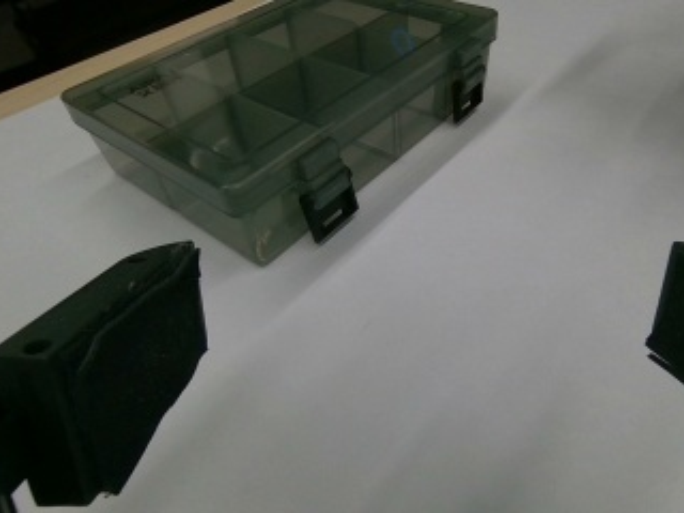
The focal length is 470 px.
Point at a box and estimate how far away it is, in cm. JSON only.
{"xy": [285, 118], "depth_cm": 20.4}
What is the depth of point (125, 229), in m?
0.223
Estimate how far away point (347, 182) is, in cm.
20.3
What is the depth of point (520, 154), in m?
0.250
